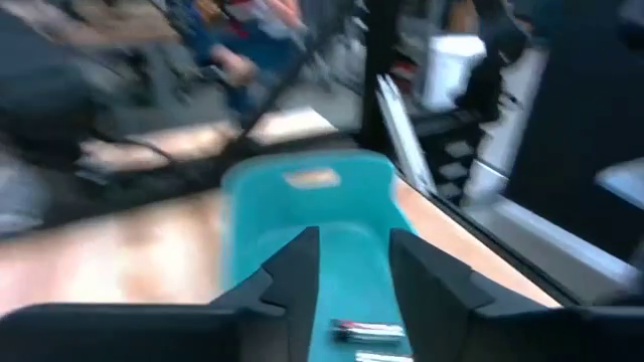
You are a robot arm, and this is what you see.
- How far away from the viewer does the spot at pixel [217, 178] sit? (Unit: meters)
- I'd say 0.371m.
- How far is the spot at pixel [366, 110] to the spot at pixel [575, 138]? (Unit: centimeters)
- 97.5cm or so.
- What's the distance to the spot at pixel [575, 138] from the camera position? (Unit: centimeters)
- 105.2cm from the camera.
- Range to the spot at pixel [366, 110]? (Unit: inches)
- It's 17.4in away.
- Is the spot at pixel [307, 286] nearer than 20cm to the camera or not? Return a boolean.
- True
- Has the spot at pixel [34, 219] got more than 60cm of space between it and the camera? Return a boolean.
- False
